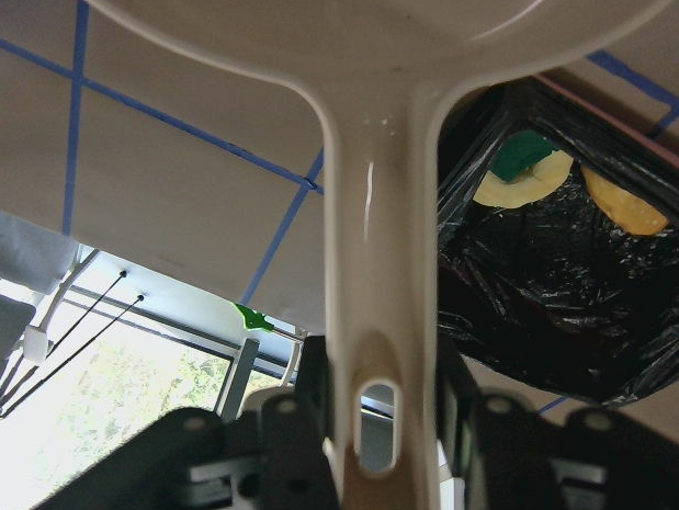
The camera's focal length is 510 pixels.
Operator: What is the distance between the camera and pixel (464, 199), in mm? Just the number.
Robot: 417
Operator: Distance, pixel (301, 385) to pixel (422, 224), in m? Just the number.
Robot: 0.054
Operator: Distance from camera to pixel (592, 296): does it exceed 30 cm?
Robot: yes
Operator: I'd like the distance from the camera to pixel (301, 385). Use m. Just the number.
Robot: 0.124
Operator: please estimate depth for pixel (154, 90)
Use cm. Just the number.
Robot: 45.5
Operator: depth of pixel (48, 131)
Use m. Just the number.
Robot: 0.503
